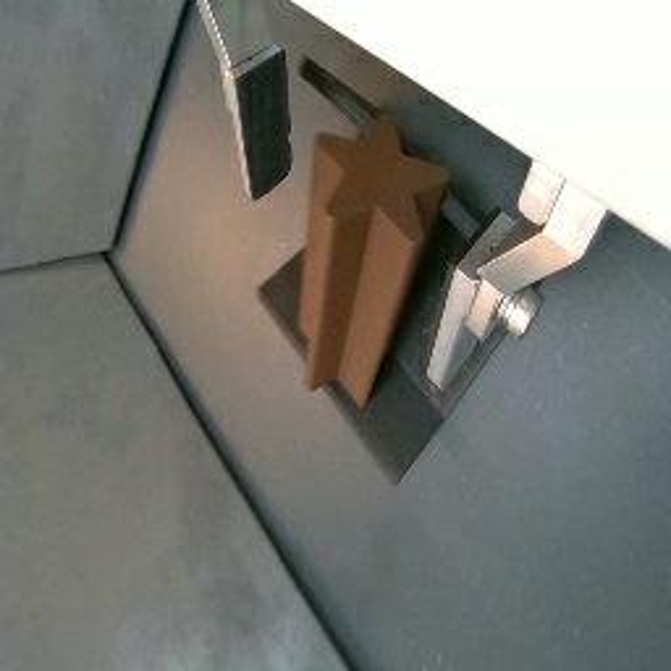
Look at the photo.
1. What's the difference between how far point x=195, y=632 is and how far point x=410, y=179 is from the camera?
5.1 inches
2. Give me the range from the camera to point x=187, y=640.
11.1 inches
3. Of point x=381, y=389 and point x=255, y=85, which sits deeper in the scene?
Point x=381, y=389
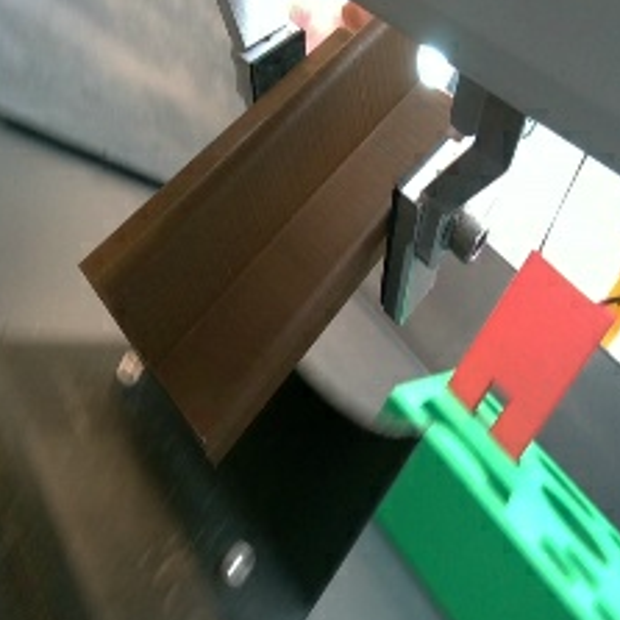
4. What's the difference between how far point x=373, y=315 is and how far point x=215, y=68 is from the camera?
4.7 inches
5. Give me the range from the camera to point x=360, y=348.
17.5 inches
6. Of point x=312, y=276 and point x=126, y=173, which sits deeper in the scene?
Point x=126, y=173
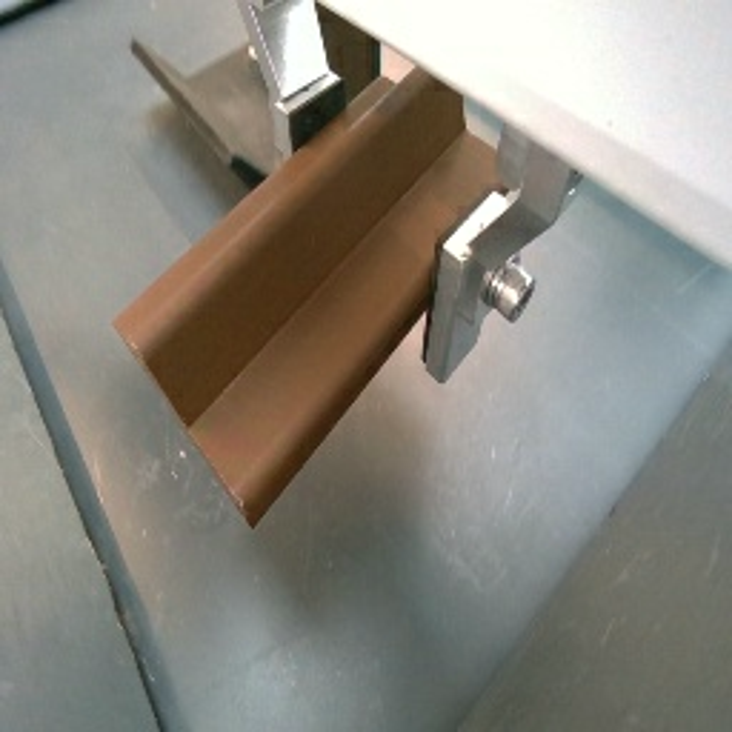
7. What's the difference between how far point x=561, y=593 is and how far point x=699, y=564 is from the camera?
0.8 inches
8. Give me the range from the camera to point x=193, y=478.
7.5 inches
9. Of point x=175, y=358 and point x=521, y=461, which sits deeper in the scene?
Point x=521, y=461
